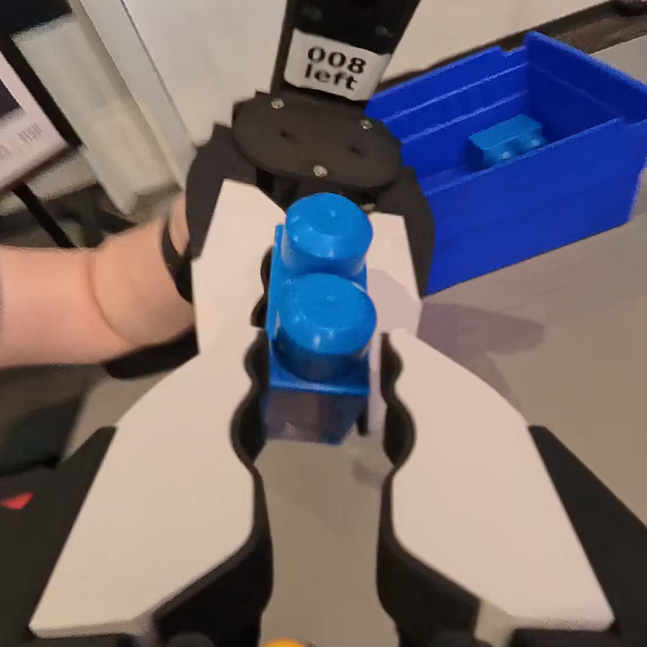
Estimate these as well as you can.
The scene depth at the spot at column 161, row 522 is 7.4cm.
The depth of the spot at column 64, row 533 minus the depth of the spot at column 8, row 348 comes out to -35.1cm.
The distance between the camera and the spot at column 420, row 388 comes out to 10.4cm.
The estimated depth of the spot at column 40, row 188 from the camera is 294.6cm.
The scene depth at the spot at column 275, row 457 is 37.4cm.
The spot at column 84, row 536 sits 7.2cm from the camera.
